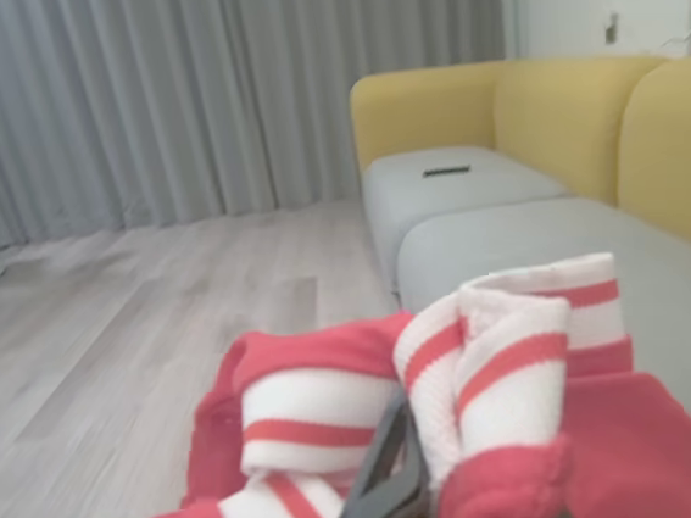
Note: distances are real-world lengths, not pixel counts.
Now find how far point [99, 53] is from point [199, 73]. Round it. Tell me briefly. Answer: 51 centimeters
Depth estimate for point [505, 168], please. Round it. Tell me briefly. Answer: Maybe 199 centimeters.
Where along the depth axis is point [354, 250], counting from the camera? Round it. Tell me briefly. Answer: Roughly 270 centimeters.
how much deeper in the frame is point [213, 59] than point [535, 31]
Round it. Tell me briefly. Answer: Around 60 centimeters, I think.
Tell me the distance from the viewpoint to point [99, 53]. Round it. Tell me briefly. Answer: 358 centimeters or so.
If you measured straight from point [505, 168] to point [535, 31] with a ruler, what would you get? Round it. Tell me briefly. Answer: approx 136 centimeters
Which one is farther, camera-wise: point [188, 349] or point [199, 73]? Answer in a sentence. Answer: Point [199, 73] is the more distant one.
